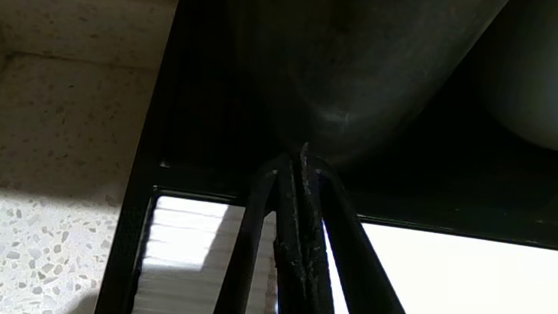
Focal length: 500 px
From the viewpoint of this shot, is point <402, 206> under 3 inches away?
No.
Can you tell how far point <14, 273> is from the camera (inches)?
7.3 inches, roughly.
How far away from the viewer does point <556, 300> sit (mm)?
Looks like 144 millimetres.
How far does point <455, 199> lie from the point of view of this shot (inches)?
Point <455, 199> sits about 6.3 inches away.
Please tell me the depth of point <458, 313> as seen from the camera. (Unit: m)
0.138 metres, roughly.
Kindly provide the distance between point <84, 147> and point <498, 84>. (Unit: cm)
Roughly 17.1 centimetres in a straight line.
